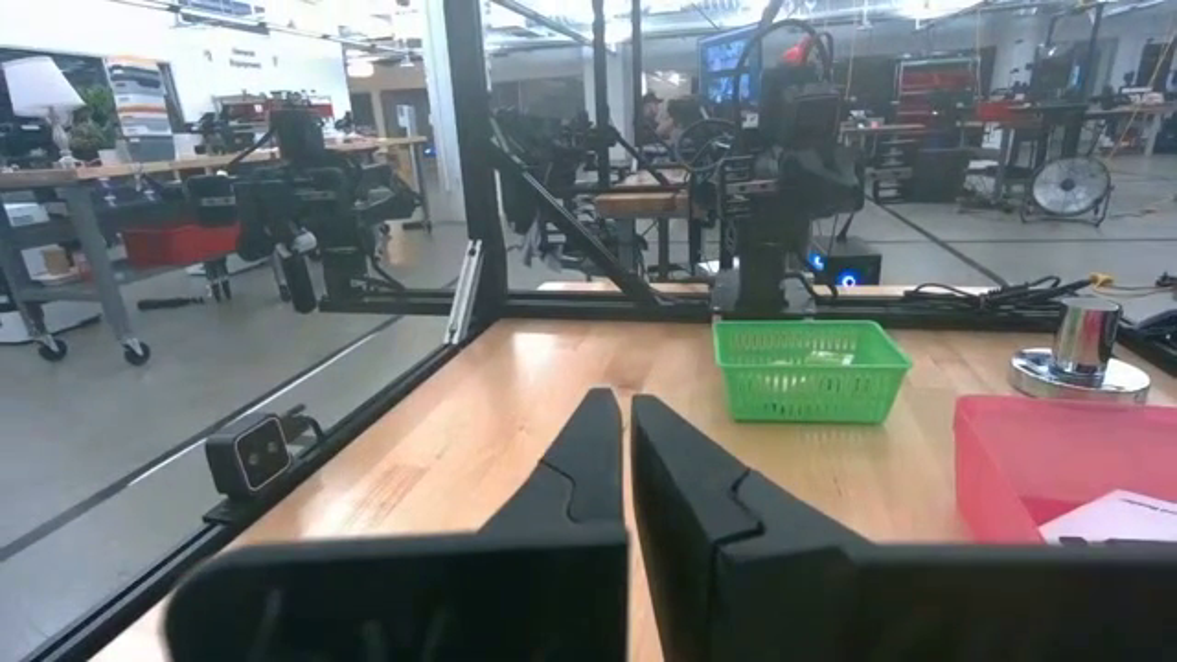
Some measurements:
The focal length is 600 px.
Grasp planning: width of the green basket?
5.5 in.
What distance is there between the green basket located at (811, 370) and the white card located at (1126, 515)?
8.0 in.
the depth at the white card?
13.3 in.
